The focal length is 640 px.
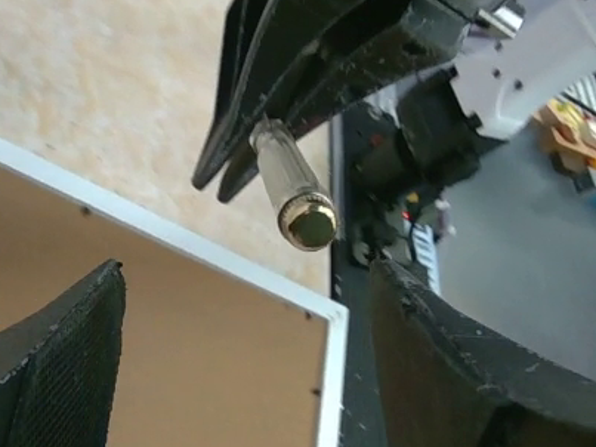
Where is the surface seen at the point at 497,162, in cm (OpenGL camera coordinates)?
(25.0, 7.8, -82.4)

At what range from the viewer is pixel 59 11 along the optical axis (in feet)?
1.656

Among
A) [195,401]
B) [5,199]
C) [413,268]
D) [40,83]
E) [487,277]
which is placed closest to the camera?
[5,199]

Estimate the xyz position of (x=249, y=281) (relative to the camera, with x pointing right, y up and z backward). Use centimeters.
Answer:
(-3.8, -4.4, -48.9)

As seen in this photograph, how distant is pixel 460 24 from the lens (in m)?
0.187

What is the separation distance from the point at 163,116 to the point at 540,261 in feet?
1.622

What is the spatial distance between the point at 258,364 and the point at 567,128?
658mm

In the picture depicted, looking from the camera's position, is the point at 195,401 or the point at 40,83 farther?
the point at 40,83

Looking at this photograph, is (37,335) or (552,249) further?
(552,249)

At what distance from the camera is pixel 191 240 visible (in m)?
0.467

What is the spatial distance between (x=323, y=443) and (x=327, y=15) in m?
0.356

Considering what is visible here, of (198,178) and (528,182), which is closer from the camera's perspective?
(198,178)

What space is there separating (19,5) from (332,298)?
35.5 cm

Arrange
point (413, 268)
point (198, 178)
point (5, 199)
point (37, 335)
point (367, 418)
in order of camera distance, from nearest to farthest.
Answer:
point (37, 335), point (198, 178), point (5, 199), point (367, 418), point (413, 268)

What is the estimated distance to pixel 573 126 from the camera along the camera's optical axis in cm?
93.4

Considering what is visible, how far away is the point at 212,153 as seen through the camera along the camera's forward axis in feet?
0.813

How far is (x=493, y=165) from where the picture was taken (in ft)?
2.675

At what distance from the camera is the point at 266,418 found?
1.476 ft

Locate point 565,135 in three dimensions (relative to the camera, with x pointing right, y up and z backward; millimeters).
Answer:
(372, 124, -917)

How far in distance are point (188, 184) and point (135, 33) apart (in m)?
0.149

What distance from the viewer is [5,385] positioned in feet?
0.254

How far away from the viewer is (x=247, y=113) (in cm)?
22.9

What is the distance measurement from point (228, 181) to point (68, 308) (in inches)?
5.82
